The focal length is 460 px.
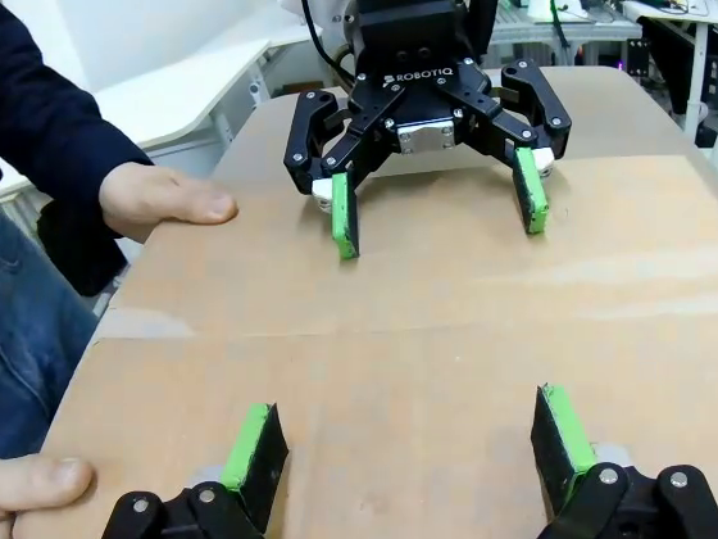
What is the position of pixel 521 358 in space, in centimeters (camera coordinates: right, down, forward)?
(6.5, 3.6, 17.6)

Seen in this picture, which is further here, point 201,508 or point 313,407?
point 313,407

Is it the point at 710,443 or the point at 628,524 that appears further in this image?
the point at 710,443

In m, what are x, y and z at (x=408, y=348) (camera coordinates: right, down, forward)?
(0.021, 0.033, 0.191)

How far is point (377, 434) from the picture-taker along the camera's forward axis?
0.163 metres

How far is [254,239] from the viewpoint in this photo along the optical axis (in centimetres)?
27.5

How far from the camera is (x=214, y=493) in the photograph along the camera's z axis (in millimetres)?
99

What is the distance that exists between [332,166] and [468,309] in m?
0.103

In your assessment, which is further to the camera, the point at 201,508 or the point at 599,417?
the point at 599,417

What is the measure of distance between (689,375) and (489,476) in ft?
0.307

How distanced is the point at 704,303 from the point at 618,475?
135 millimetres

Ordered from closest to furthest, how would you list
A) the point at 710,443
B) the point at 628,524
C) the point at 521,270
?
the point at 628,524, the point at 710,443, the point at 521,270

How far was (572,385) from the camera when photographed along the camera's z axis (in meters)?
0.162

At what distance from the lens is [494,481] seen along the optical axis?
140 millimetres

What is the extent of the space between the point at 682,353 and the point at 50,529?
0.276 meters

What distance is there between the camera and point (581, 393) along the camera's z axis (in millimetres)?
158

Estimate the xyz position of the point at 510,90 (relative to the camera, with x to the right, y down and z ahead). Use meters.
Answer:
(0.094, -0.110, 0.263)

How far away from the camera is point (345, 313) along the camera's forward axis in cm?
21.2

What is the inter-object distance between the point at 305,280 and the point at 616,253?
15.8 cm

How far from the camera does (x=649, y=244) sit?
209 mm

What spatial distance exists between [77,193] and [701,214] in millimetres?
424

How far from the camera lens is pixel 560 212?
0.240 m

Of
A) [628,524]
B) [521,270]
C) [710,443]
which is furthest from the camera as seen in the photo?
[521,270]
